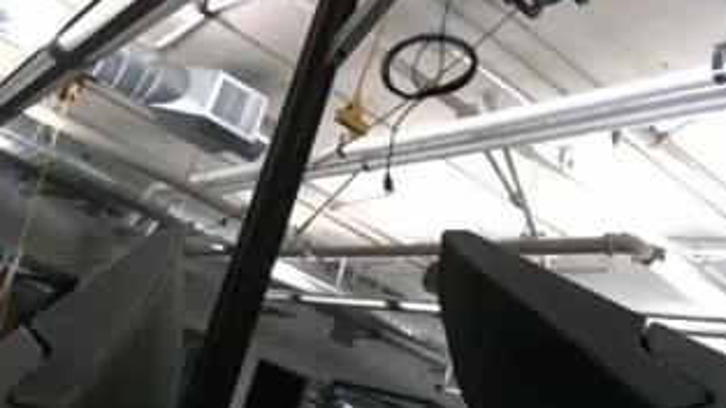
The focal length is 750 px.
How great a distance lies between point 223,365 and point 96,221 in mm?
5145

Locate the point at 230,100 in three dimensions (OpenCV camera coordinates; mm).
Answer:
(-709, -551, 3941)

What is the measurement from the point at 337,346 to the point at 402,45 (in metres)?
3.257

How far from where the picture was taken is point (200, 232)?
5489 millimetres

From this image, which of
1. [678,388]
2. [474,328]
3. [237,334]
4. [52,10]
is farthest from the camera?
[52,10]

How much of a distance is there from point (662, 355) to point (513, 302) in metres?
0.017

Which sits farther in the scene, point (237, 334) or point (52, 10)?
point (52, 10)

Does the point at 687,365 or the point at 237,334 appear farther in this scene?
the point at 237,334

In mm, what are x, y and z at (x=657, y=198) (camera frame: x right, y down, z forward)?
(1389, -39, 3856)

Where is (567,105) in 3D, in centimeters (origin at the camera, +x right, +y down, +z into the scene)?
(76.3, -38.1, 298.4)

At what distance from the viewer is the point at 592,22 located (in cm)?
292.2

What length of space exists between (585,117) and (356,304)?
3046 mm

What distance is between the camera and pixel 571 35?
3019mm

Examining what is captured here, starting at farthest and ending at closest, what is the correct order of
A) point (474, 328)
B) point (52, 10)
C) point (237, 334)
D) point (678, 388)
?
1. point (52, 10)
2. point (237, 334)
3. point (474, 328)
4. point (678, 388)

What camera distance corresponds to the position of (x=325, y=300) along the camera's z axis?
223.38 inches

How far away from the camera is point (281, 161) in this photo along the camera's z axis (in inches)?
31.57

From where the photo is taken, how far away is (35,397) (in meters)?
0.059

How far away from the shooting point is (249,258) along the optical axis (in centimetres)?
77.1

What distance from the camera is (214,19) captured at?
3686mm

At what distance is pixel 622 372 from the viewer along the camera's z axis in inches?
2.74

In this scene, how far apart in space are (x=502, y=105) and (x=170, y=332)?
3.573 metres

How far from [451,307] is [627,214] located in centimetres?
418.3

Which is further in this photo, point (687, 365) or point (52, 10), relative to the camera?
point (52, 10)
